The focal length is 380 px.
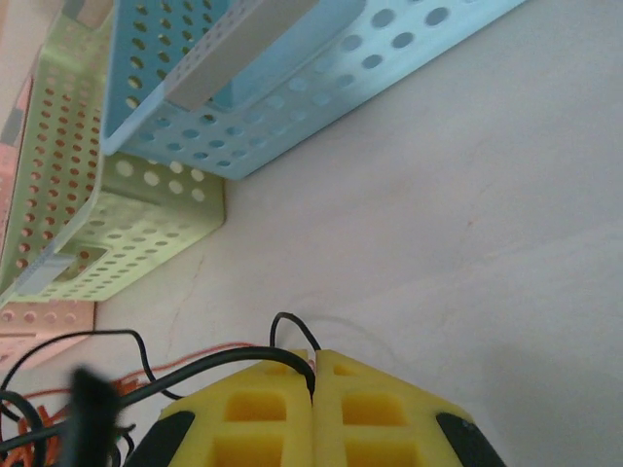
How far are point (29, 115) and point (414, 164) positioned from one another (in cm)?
39.6

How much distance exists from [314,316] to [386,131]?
3.68 inches

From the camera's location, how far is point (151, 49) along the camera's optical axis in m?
0.23

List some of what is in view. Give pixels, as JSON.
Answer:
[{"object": "black cable", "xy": [196, 368]}]

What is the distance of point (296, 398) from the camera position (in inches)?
2.71

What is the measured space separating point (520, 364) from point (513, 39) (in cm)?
11.9

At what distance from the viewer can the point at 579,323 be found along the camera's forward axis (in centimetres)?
11.3

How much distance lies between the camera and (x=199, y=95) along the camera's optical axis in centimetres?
15.2

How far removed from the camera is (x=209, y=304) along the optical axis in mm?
244

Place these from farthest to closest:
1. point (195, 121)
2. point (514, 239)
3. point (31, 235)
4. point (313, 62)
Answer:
point (31, 235) → point (195, 121) → point (313, 62) → point (514, 239)

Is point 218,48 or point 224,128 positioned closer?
point 218,48

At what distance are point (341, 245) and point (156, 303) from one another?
0.18 metres

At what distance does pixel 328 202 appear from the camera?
0.633ft

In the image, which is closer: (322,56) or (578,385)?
(578,385)

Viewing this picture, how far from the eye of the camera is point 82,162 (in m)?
0.40

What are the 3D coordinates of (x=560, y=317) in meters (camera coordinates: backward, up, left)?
(-0.117, -0.026, -0.077)

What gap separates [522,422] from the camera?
11.8 cm

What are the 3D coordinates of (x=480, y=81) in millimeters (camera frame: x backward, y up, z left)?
(-151, 61, -68)
